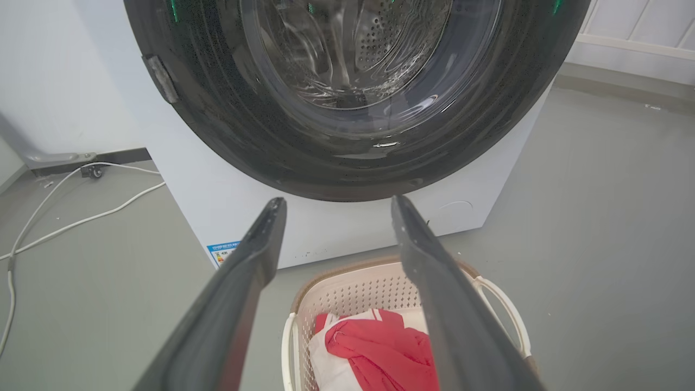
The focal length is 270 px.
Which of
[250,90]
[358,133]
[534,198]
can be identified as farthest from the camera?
[534,198]

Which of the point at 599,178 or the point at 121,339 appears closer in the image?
the point at 121,339

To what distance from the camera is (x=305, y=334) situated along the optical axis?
42.3 cm

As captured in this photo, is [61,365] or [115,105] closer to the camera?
[61,365]

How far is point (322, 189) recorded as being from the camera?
41.4cm

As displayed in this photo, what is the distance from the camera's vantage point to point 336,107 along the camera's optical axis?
414 millimetres

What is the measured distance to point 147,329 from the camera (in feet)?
1.68

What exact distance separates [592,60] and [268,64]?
1829mm

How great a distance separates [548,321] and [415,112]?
48.0 cm

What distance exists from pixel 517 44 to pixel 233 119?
37.3 cm

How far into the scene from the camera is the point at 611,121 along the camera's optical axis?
1.08 m

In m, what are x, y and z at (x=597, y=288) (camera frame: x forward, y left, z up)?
(0.541, -0.532, -0.216)

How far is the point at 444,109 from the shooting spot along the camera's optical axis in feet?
1.31

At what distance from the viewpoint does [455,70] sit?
380 mm

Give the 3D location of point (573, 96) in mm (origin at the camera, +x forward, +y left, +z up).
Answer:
(1279, -1120, 446)

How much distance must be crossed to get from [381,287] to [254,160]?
30.7 centimetres

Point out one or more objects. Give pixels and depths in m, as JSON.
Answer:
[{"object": "basket", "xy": [358, 288], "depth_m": 0.460}]

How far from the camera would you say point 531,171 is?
84.7cm
